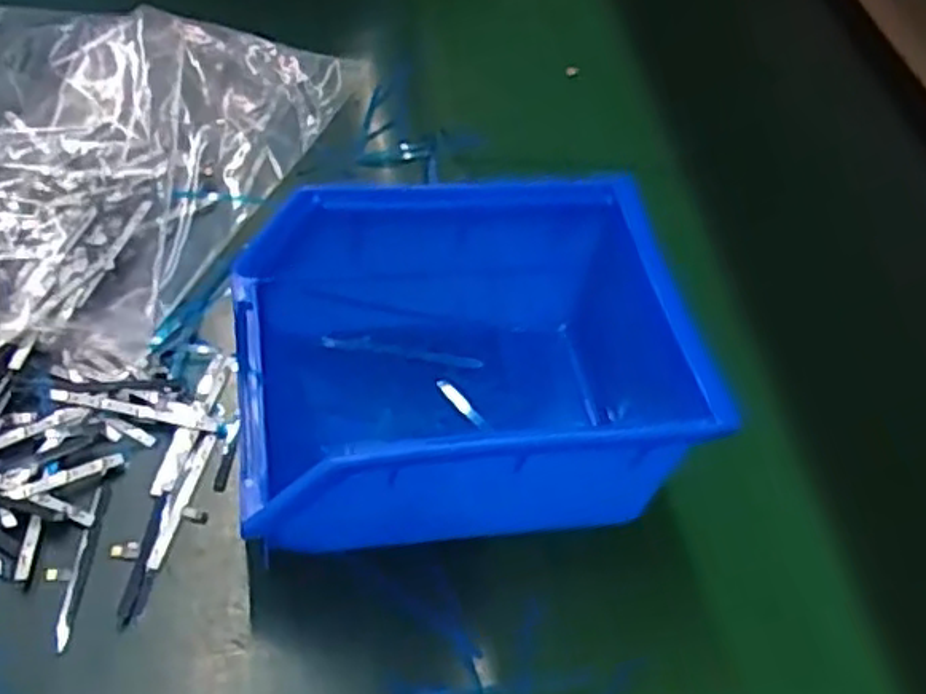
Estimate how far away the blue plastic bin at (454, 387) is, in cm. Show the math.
Endpoints: (239, 410), (738, 410)
Real size ≈ 16.7 cm
Size in pixels = 738 − 239 = 499 px
Focal length ≈ 920 px
Depth = focal length × real size ÷ size in pixels = 920 × 16.7 ÷ 499 = 30.8 cm
